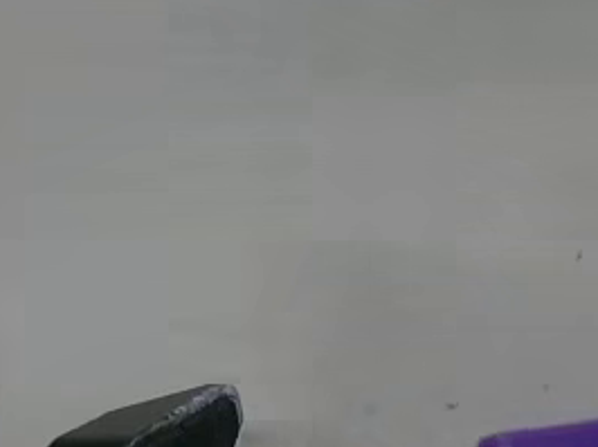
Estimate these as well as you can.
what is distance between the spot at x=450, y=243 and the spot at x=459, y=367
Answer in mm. 17 millimeters
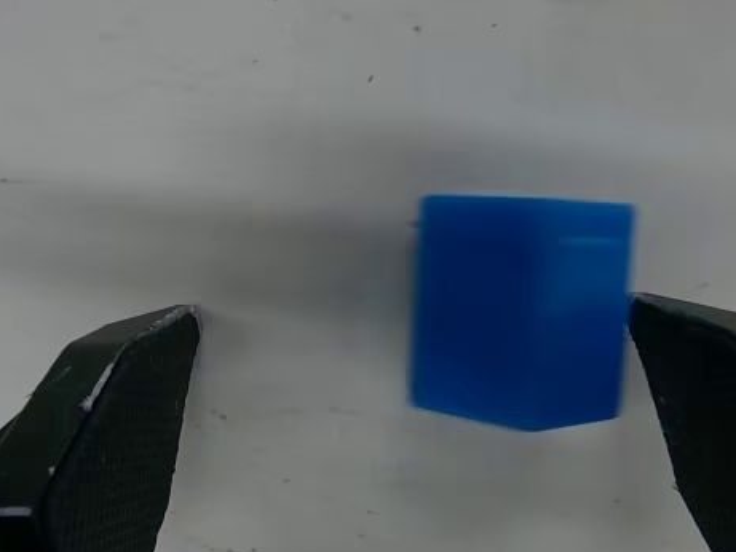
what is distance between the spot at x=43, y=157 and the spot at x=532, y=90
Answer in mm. 82 millimeters
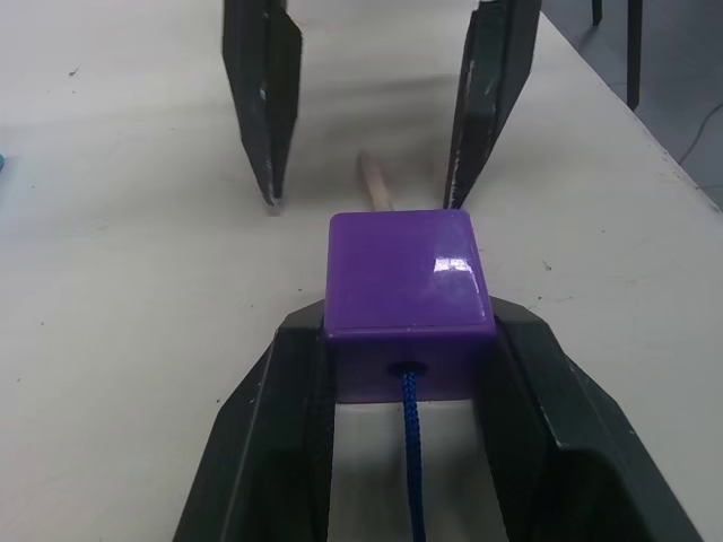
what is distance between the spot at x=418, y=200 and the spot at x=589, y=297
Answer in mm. 51 millimeters
